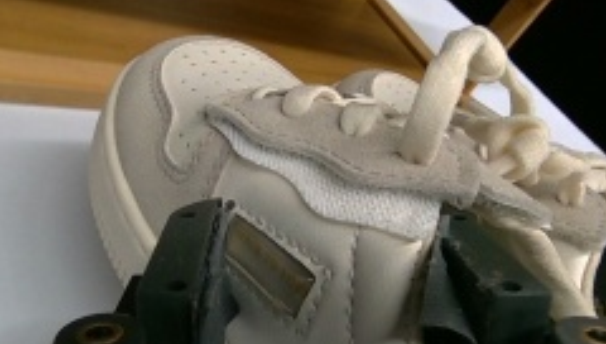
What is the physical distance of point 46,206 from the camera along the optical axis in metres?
0.178

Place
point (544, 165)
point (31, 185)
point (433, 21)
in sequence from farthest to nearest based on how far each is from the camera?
point (433, 21)
point (31, 185)
point (544, 165)

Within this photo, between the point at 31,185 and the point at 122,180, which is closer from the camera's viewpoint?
the point at 122,180

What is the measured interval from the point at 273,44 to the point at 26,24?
139mm

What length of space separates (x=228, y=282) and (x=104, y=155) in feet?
0.194

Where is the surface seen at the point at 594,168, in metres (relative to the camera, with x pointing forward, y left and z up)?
(0.160, -0.082, 0.001)

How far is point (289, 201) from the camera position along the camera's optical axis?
3.89 inches

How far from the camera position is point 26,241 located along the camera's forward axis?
6.48 inches

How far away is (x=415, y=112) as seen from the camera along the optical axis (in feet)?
0.329

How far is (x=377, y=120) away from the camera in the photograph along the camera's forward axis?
12.1cm

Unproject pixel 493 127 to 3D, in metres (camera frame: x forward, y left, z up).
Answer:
(0.164, -0.055, 0.012)

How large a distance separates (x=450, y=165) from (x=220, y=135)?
0.047 m

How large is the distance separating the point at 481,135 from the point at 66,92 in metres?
0.152

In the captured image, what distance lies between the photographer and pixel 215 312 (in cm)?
8.6

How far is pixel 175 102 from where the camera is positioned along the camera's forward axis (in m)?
0.138

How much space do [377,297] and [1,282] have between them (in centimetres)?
11.8

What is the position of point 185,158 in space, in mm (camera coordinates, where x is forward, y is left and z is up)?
(125, 27, 3)

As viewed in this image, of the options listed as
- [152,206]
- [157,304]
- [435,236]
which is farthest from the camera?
[152,206]

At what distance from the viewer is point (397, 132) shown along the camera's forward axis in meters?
0.117

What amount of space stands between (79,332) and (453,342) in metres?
0.055

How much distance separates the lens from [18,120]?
0.649 feet

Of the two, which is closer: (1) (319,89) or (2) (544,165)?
(1) (319,89)

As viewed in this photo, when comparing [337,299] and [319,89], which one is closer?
[337,299]
